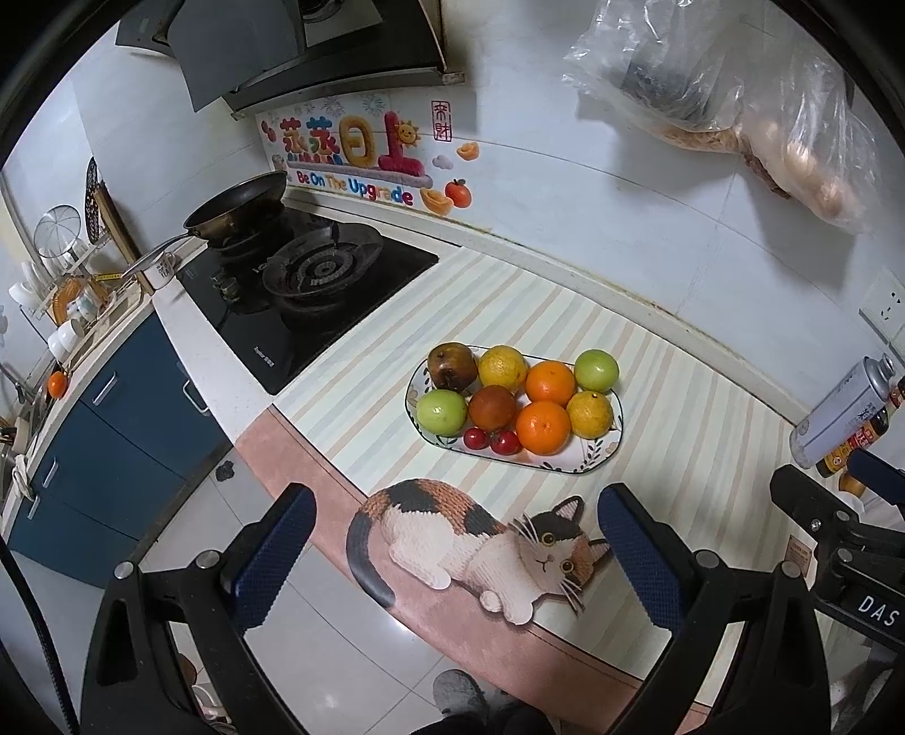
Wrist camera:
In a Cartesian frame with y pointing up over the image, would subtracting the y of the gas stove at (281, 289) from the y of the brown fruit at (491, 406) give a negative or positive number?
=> negative
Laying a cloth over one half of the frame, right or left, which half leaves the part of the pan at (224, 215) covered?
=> left
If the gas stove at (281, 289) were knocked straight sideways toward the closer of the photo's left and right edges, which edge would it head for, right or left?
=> left
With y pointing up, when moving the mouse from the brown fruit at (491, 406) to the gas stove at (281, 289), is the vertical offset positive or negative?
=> positive
